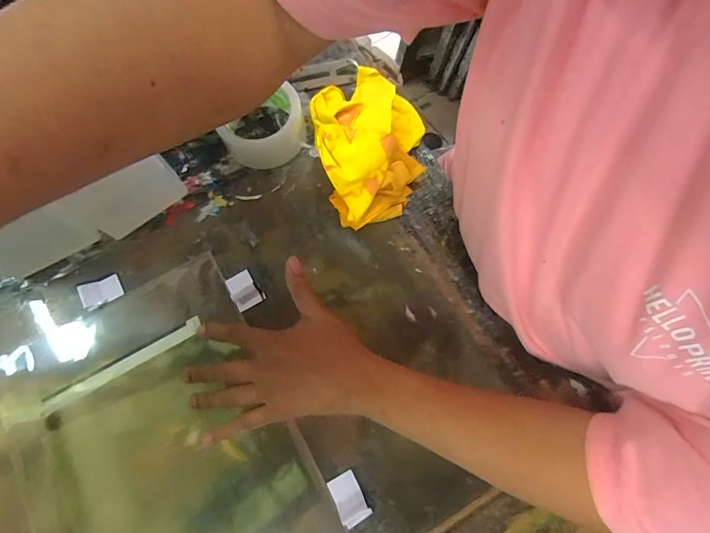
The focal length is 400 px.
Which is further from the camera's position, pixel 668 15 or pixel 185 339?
pixel 185 339

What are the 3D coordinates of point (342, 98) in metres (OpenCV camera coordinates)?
(-0.015, -0.201, 0.474)

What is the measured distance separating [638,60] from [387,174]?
27.4 centimetres

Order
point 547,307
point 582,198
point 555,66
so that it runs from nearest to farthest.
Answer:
point 555,66
point 582,198
point 547,307

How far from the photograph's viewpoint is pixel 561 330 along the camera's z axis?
33.0 centimetres

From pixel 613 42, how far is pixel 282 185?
35.8 cm

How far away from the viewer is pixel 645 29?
0.177 meters

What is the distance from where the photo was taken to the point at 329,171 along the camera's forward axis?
442 mm

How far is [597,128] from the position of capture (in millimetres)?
216

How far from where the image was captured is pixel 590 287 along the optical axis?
0.835ft

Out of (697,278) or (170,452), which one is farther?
(170,452)

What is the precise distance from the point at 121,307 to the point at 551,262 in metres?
0.432

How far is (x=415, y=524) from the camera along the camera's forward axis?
37.9 centimetres

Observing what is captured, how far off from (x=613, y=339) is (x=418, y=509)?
0.249 m

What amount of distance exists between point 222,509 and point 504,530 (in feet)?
1.490

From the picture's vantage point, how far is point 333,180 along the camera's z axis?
442 mm

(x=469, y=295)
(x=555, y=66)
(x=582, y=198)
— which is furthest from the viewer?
(x=469, y=295)

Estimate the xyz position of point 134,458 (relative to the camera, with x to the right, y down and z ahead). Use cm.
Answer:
(-53.5, 46.7, 103.1)

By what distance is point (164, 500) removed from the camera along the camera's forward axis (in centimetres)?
102.9

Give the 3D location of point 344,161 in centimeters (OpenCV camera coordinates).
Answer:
(-1.1, -11.7, 44.4)

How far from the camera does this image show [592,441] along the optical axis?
298 mm

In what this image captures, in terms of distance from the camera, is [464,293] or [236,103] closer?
[236,103]

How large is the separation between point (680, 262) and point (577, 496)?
0.194 metres
